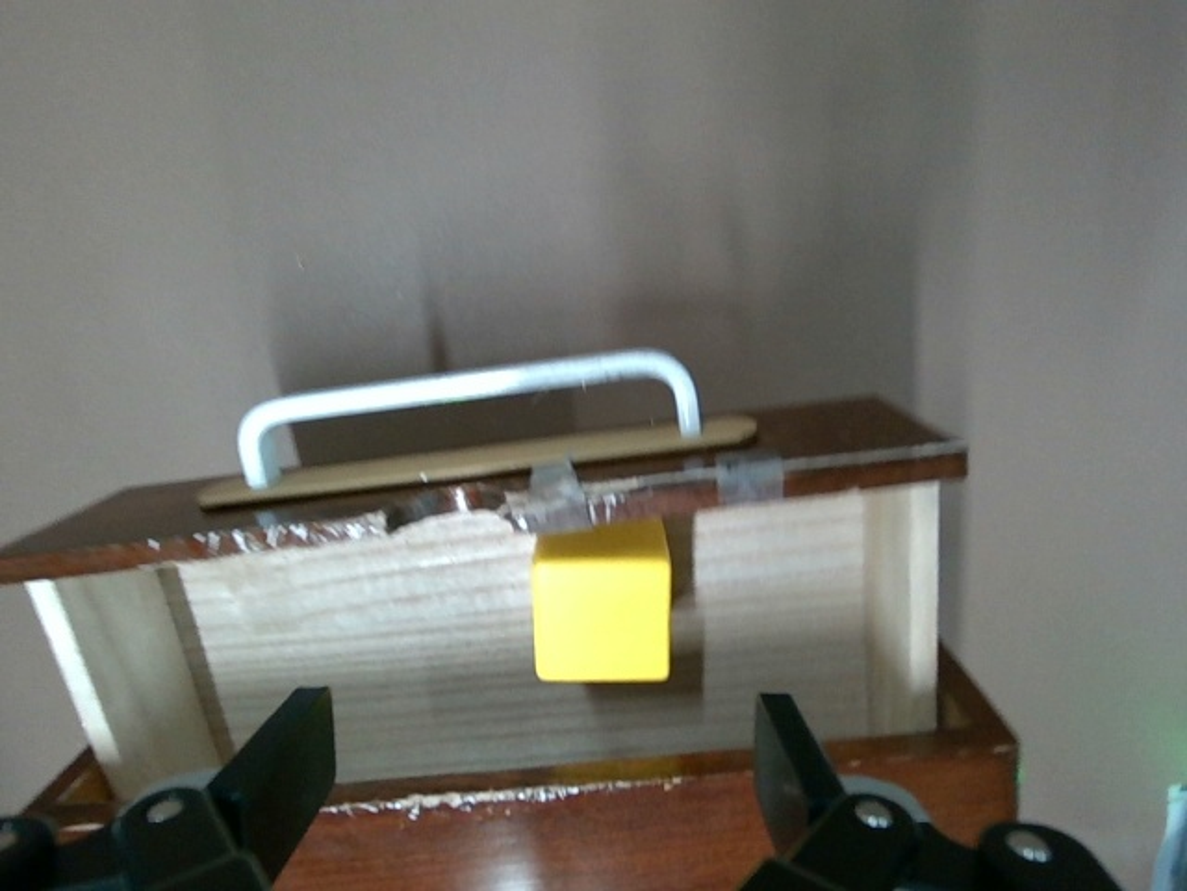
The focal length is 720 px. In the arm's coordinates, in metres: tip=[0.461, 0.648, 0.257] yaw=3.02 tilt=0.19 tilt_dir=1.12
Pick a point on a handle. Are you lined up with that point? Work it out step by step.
Handle: at (464, 388)
Going straight down, the gripper lands at: (583, 523)
Gap right in the picture ~ -0.040 m
Gap up in the picture ~ 0.053 m
Picture right, in the arm's axes = (cos(yaw), sin(yaw)) = (cos(3.02), sin(3.02)) = (-0.993, 0.121)
Picture up, in the arm's axes = (-sin(yaw), cos(yaw)) = (-0.121, -0.993)
Move = gap right * picture right + gap up * picture up = -0.040 * (-0.993, 0.121) + 0.053 * (-0.121, -0.993) = (0.033, -0.057) m
Target = tip + move = (0.461, 0.648) + (0.033, -0.057) = (0.494, 0.591) m
Distance to move = sqrt(0.033**2 + (-0.057)**2) = 0.066 m
Lined up (within 0.02 m)? 0.066 >= 0.02, so no
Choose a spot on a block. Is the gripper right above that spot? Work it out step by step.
Block: at (603, 598)
Going straight down, the gripper lands at: (583, 523)
Gap right in the picture ~ 0.009 m
Gap up in the picture ~ -0.021 m
Picture right, in the arm's axes = (cos(yaw), sin(yaw)) = (cos(3.02), sin(3.02)) = (-0.993, 0.121)
Picture up, in the arm's axes = (-sin(yaw), cos(yaw)) = (-0.121, -0.993)
Move = gap right * picture right + gap up * picture up = 0.009 * (-0.993, 0.121) + (-0.021) * (-0.121, -0.993) = (-0.006, 0.022) m
Target = tip + move = (0.461, 0.648) + (-0.006, 0.022) = (0.455, 0.670) m
Distance to move = sqrt((-0.006)**2 + 0.022**2) = 0.023 m
Lined up (within 0.02 m)? 0.023 >= 0.02, so no
